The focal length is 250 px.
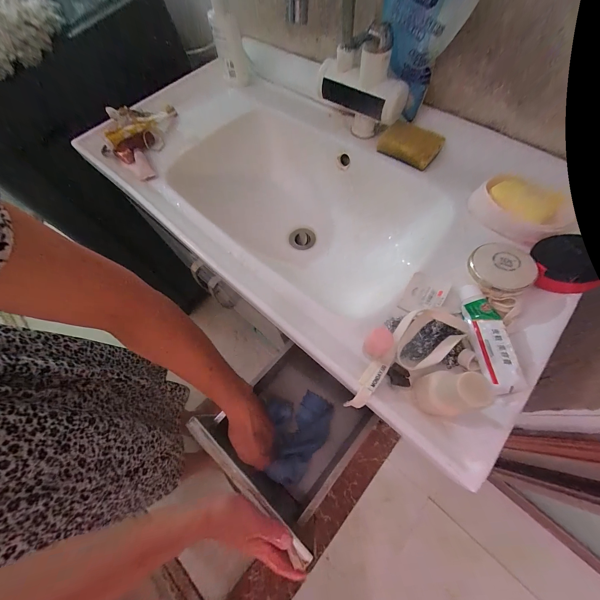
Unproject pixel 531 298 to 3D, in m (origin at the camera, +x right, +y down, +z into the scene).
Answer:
(0.285, -0.002, 0.310)

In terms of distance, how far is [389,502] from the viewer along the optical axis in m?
0.856

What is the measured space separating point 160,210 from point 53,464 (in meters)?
0.430

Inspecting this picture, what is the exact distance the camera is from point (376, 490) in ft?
2.861

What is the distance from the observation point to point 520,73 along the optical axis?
0.380 meters

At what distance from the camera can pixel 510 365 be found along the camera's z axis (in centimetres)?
26.6

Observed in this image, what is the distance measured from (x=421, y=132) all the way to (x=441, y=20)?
0.429ft

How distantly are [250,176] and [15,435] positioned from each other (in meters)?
0.559

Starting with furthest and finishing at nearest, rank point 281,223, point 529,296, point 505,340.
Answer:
point 281,223 → point 529,296 → point 505,340

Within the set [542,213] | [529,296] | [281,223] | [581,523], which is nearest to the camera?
[529,296]

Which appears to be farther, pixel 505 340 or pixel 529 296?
pixel 529 296

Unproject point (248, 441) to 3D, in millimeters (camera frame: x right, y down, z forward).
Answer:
(-74, 202, 360)

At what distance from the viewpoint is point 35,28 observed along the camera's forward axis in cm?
37.9

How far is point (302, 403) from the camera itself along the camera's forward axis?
1.627ft

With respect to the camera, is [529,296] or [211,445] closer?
[529,296]

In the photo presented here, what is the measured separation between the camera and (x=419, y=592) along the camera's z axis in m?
0.751

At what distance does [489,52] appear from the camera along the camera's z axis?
379 millimetres

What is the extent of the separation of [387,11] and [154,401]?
3.114 ft

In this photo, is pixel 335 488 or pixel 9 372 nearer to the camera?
pixel 9 372

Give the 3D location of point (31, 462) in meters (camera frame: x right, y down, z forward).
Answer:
(-0.387, 0.234, 0.364)

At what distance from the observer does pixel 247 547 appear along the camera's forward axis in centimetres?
31.6

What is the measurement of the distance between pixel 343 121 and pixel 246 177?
22.1 centimetres

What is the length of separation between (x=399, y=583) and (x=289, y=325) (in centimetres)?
99.8
